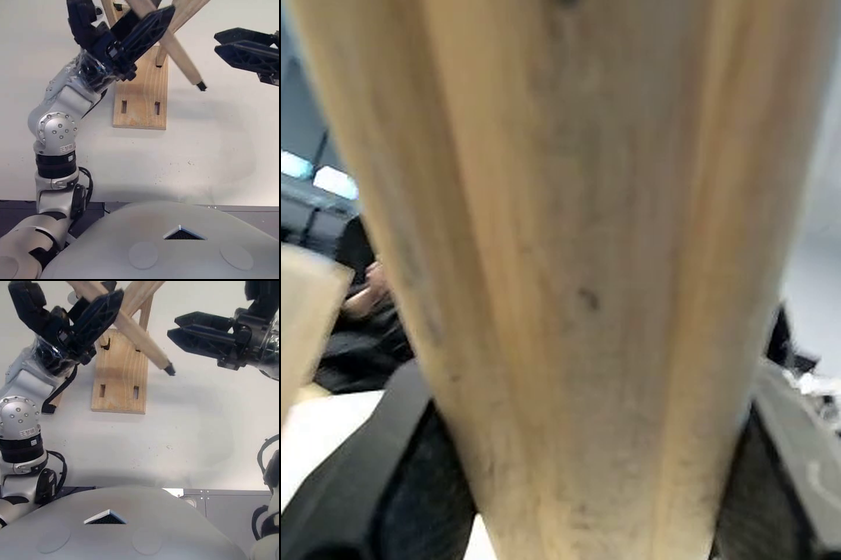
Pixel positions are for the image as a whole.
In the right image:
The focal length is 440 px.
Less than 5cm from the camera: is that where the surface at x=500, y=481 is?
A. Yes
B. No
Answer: B.
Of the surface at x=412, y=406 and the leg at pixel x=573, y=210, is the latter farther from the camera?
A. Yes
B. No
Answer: B.
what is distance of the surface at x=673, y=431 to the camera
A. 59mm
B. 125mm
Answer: A.
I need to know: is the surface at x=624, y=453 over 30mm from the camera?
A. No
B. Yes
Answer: B.
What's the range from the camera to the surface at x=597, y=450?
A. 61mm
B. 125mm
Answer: A.
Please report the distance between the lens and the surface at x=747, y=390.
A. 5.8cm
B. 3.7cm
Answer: A.
